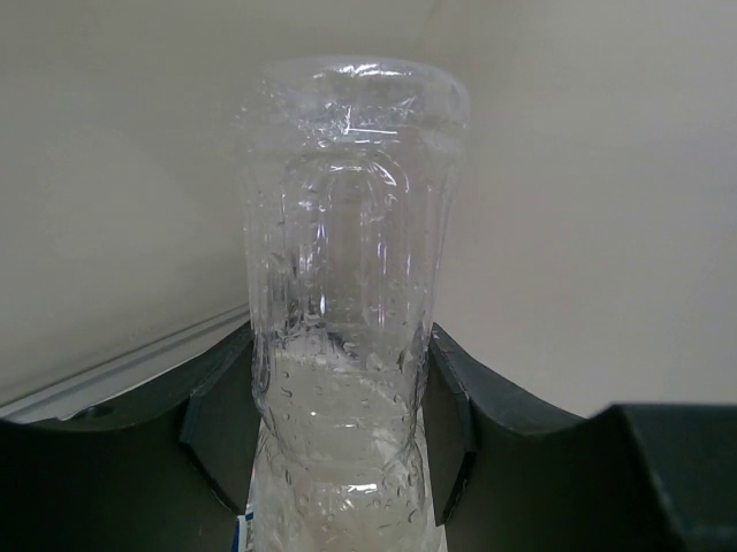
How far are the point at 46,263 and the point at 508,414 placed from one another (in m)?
0.413

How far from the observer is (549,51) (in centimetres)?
45.8

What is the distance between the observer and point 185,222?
462mm

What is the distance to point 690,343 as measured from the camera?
17.95 inches

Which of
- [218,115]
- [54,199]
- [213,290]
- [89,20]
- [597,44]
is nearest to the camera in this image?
[89,20]

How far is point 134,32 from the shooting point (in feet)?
1.015

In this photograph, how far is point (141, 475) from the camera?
0.060 metres

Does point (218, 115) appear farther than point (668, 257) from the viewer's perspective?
No

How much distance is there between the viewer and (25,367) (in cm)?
42.2

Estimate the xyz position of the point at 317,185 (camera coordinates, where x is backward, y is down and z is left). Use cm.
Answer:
(-14.9, -3.1, 1.4)

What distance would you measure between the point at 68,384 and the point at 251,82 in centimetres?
35.6

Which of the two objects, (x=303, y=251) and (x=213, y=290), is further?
(x=213, y=290)

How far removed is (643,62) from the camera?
0.416m

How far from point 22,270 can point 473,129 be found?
46.8cm

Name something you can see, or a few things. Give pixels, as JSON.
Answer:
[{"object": "bottle", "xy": [346, 288]}]

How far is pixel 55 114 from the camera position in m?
0.304

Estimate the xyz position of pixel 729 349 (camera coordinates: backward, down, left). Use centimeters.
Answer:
(-43.8, 6.7, -36.2)

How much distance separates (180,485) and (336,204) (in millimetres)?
99
